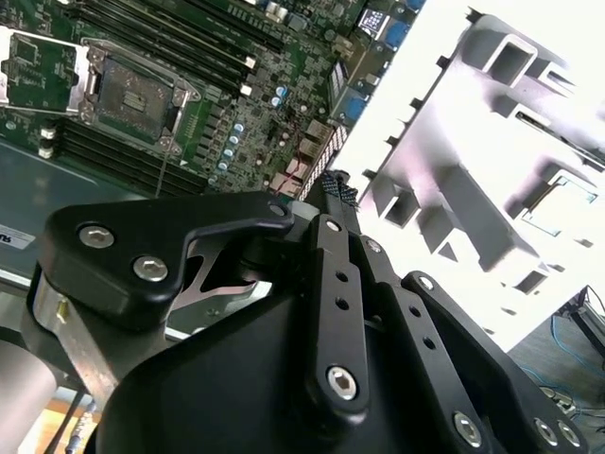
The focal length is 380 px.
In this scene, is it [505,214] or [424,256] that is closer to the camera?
[505,214]

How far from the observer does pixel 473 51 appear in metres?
0.303

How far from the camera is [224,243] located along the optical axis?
98mm

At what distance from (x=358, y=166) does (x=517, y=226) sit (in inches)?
7.34

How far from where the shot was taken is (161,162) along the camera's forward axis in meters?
0.355

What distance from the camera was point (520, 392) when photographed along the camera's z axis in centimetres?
8.3

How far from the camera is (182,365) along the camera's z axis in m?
0.060

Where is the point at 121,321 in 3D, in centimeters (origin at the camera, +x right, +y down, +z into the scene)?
(-3.4, 1.8, 7.0)

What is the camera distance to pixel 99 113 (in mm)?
330

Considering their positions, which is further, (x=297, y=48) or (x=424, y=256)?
(x=424, y=256)

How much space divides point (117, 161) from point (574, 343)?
199.4cm

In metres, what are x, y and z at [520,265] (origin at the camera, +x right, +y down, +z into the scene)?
(0.149, 0.027, 0.253)

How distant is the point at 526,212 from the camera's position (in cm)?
37.5

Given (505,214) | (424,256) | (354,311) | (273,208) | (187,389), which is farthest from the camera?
(424,256)

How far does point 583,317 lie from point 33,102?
1374mm

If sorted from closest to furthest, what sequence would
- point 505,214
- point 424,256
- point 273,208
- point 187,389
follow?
point 187,389 → point 273,208 → point 505,214 → point 424,256

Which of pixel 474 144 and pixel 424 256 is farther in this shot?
pixel 424 256

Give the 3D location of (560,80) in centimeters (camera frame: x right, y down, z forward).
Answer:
(21.1, -11.8, 30.2)

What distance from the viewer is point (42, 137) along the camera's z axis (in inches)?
13.61

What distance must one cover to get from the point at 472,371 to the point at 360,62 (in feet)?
0.554

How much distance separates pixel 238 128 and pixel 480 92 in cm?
21.5

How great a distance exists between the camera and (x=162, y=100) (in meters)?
0.325

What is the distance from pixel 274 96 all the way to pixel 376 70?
12.9 centimetres
